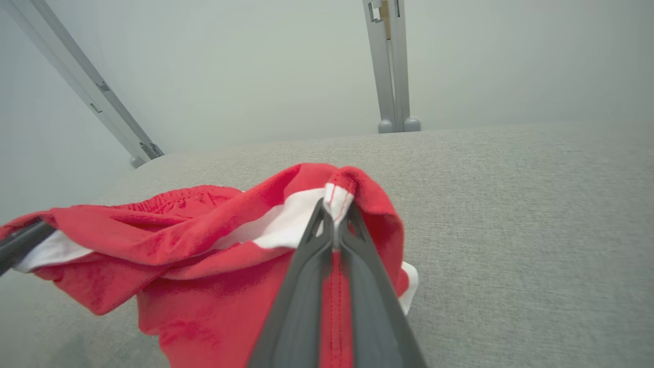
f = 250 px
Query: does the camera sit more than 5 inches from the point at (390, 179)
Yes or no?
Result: Yes.
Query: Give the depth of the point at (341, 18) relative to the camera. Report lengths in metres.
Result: Approximately 0.532 metres.
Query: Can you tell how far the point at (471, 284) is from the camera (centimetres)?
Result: Approximately 18.1 centimetres.
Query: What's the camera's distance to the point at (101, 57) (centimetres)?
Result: Approximately 81.6 centimetres.
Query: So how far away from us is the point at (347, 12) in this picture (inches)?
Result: Approximately 20.5 inches.
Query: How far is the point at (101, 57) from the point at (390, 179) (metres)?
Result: Approximately 1.066 metres.
